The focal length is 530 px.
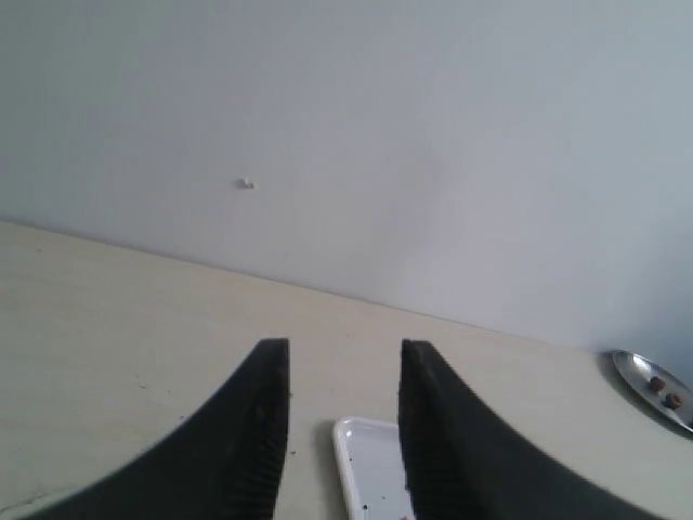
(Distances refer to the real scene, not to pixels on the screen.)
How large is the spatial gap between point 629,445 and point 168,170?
70.8cm

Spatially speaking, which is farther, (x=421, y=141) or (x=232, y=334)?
(x=421, y=141)

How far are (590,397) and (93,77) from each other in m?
0.803

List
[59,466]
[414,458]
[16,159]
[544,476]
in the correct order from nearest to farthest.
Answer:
[544,476] < [414,458] < [59,466] < [16,159]

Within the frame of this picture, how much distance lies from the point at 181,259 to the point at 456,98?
40.2cm

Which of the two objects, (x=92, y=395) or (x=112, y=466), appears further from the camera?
(x=92, y=395)

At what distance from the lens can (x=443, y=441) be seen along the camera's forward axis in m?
0.080

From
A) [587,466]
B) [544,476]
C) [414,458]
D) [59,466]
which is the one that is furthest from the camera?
[587,466]

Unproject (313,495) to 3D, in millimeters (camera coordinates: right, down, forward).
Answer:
(-26, 216, 446)

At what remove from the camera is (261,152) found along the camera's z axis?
24.86 inches

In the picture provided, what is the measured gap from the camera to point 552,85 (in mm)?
689

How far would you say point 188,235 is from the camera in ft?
2.173

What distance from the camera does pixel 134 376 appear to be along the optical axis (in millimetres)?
481

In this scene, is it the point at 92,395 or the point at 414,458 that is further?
the point at 92,395

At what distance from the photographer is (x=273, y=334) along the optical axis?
625 millimetres

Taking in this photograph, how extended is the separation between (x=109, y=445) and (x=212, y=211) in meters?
0.309

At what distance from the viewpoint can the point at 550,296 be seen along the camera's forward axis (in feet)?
2.944

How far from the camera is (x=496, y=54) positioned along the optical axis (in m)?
0.649

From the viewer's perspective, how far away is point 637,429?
2.599 ft

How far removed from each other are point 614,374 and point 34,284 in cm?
90.3

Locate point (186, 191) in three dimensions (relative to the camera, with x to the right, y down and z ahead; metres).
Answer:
(-0.187, -0.053, 0.633)

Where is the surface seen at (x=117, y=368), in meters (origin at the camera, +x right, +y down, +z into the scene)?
(-0.203, 0.119, 0.480)

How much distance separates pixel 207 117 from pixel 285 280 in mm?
248
